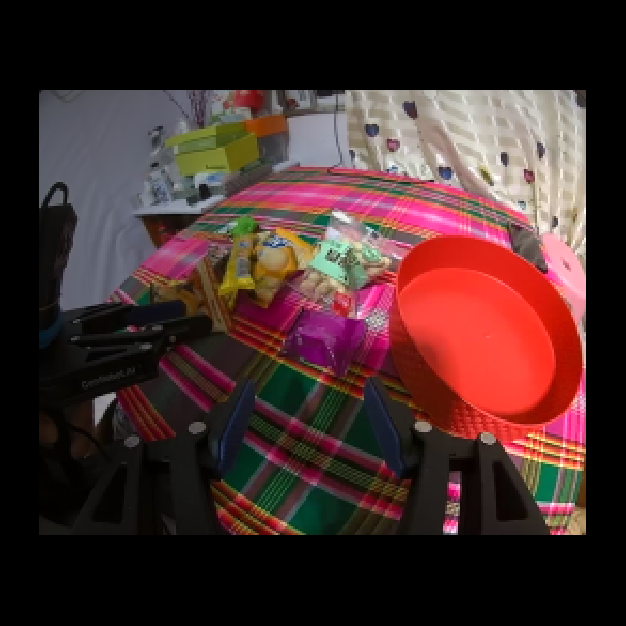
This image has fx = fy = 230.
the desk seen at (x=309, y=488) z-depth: 0.133 m.
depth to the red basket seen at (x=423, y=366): 0.137 m.
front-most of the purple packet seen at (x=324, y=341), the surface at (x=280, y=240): The purple packet seen at (x=324, y=341).
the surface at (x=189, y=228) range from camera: 0.455 m.
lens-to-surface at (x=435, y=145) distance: 0.479 m.
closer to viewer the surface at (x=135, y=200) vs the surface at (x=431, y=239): The surface at (x=431, y=239).
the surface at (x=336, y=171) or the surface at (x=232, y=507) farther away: The surface at (x=336, y=171).
